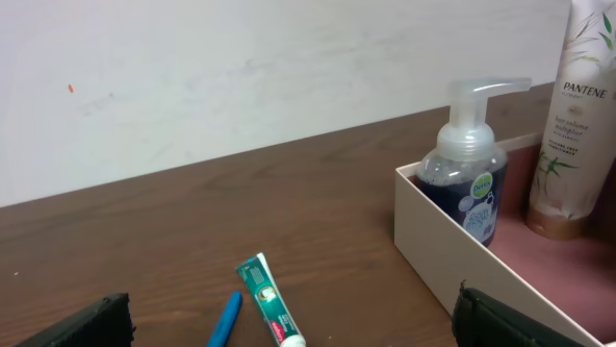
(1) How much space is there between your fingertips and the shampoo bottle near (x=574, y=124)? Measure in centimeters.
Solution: My estimate: 30.9 cm.
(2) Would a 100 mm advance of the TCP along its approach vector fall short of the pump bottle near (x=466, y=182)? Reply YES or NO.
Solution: YES.
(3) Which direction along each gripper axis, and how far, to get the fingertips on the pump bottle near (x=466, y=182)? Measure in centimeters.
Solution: Shift 14.4 cm to the right, 4.2 cm down and 17.2 cm forward.
